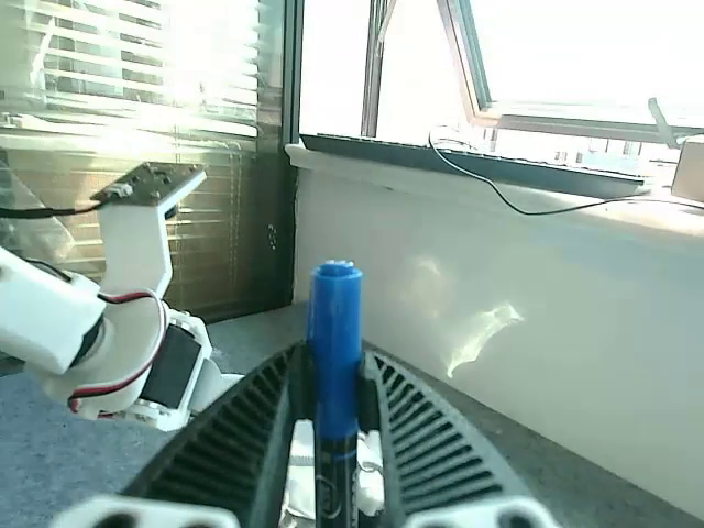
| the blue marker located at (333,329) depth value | 12 cm |
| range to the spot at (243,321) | 79 cm |
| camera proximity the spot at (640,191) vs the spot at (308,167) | The spot at (640,191) |
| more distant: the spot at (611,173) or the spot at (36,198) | The spot at (36,198) |
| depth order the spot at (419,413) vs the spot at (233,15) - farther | The spot at (233,15) |
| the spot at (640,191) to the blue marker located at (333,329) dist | 42 cm |
